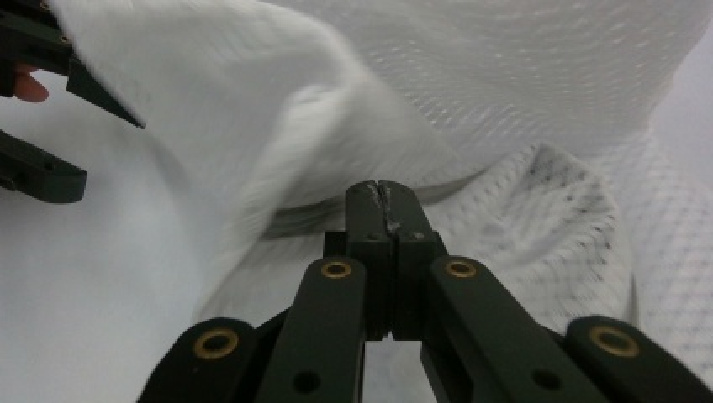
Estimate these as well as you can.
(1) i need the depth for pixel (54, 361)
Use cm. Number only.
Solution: 17.4
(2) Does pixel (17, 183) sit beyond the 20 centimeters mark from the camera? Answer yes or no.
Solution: no
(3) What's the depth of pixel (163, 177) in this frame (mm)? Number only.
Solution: 218
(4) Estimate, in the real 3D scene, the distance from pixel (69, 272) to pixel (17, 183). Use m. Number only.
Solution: 0.077
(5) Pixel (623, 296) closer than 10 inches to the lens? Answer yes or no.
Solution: yes
